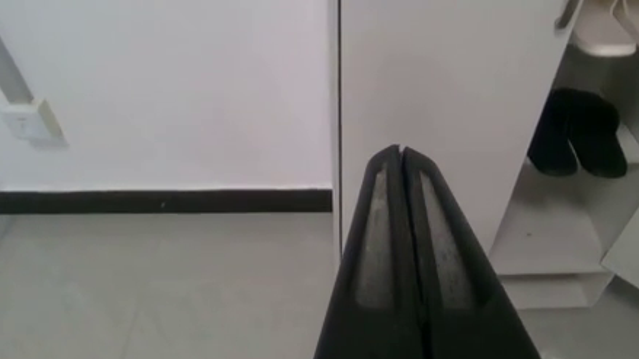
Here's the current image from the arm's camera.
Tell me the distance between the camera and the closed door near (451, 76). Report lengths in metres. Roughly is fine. 0.59 metres
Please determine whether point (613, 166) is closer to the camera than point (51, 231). yes
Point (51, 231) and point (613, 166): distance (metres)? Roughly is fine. 1.27 metres
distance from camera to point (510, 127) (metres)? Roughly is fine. 0.65 metres
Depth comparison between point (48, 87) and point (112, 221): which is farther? point (112, 221)
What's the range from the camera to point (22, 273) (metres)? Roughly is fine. 1.16 metres
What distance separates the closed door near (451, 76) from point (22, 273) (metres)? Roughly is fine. 1.09 metres
